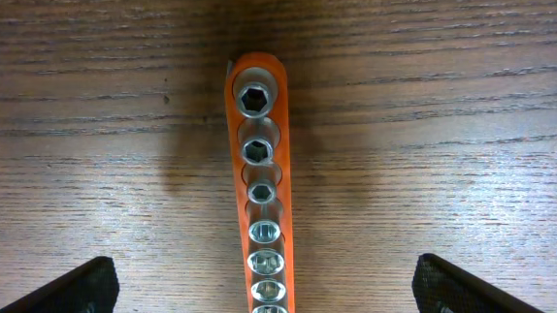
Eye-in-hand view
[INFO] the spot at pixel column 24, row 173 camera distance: 10.7 cm.
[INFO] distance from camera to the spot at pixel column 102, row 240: 12.1 cm.
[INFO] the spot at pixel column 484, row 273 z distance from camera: 12.4 cm.
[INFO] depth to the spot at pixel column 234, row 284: 13.1 cm.
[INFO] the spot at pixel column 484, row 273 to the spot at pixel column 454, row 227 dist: 2.9 cm.
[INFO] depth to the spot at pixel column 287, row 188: 9.8 cm.
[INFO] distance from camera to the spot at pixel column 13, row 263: 12.9 cm.
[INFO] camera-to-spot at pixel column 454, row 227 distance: 11.3 cm.
